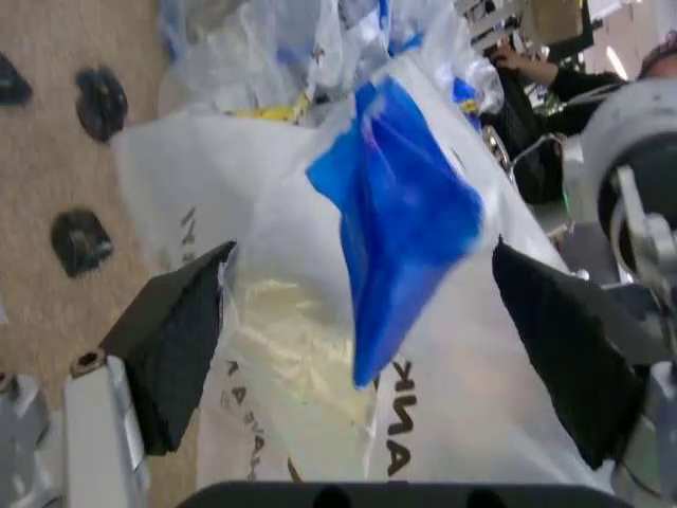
Distance of the spot at (618, 378) from the lens? Reply in plain English. -> Depth: 75 millimeters.
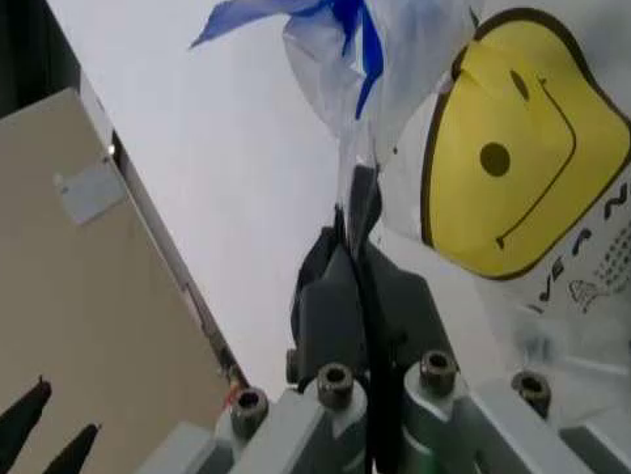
Distance of the spot at (274, 384) from the lens? Reply in plain English. -> Depth: 886 millimeters.
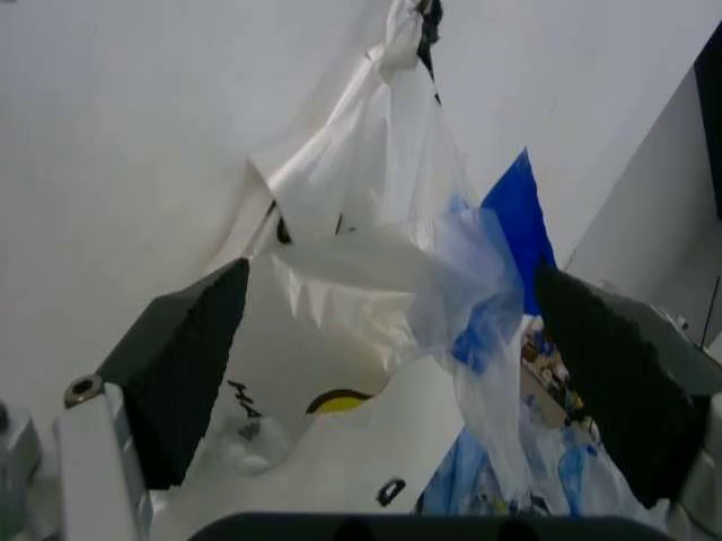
Distance of the spot at (261, 197) from the lens? Reply in plain English. -> Depth: 316 millimeters.
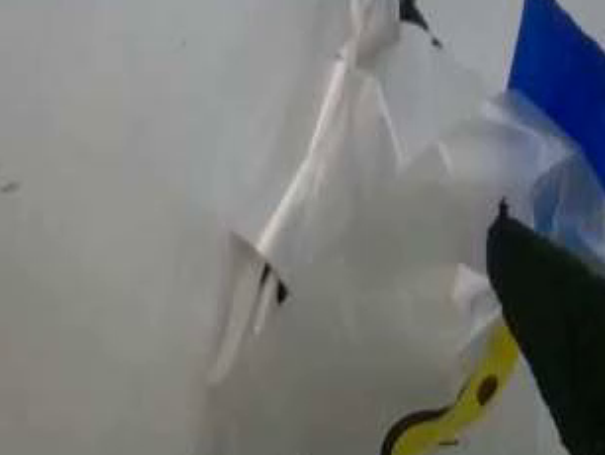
Distance of the spot at (250, 171) from the lens? Reply in plain English. -> Depth: 503 millimeters.
